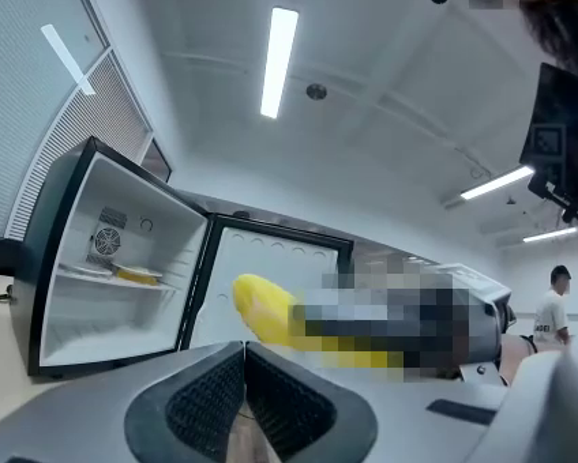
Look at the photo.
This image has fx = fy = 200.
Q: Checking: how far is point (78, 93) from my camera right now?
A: 0.775 m.
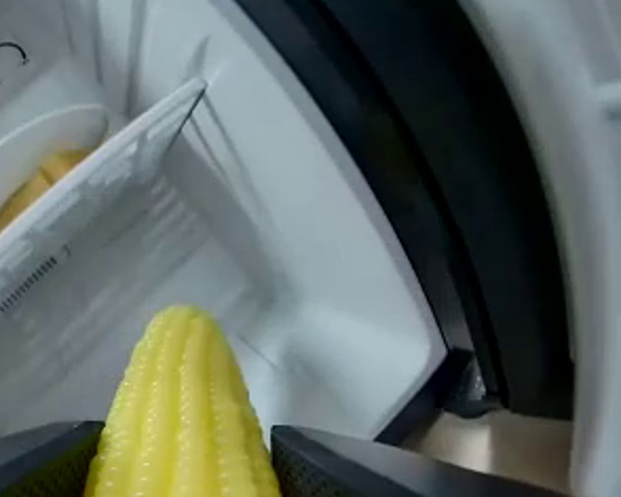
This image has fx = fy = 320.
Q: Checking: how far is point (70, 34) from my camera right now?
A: 0.167 m.
